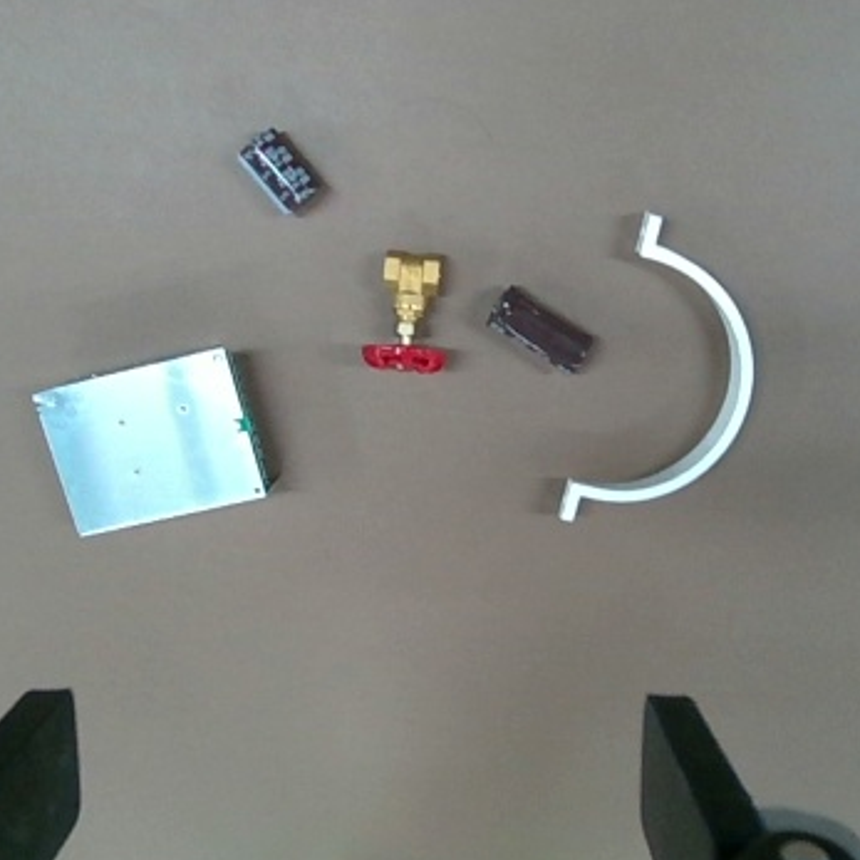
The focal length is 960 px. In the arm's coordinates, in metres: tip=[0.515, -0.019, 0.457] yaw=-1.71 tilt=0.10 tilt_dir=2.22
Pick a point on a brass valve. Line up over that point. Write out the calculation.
Brass valve: at (407, 273)
Going straight down, the gripper lands at: (456, 365)
Gap right in the image ≈ -0.028 m
Gap up in the image ≈ 0.060 m
Image right, in the arm's axes = (cos(yaw), sin(yaw)) = (cos(-1.71), sin(-1.71)) = (-0.139, -0.990)
Image up, in the arm's axes = (-sin(yaw), cos(yaw)) = (0.990, -0.139)
Move = gap right × image right + gap up × image up = -0.028 × (-0.139, -0.990) + 0.060 × (0.990, -0.139) = (0.063, 0.019) m
New position = tip + move = (0.515, -0.019) + (0.063, 0.019) = (0.578, 0.000) m
Length of the move = √(0.063² + 0.019²) = 0.066 m
Lined up already (within 0.02 m)? 0.066 ≥ 0.02, so no
